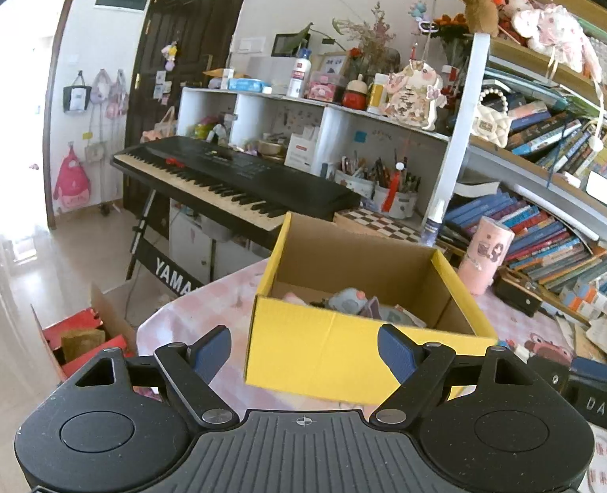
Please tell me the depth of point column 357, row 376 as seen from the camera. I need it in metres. 0.258 metres.
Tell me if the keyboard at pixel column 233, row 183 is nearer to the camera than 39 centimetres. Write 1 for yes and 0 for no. 0
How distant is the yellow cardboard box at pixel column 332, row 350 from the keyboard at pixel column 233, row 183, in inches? 25.9 inches.
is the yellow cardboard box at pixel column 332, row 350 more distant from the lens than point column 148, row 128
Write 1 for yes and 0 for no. 0
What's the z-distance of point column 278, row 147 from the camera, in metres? 1.076 metres.
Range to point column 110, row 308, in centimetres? 83.3 centimetres.
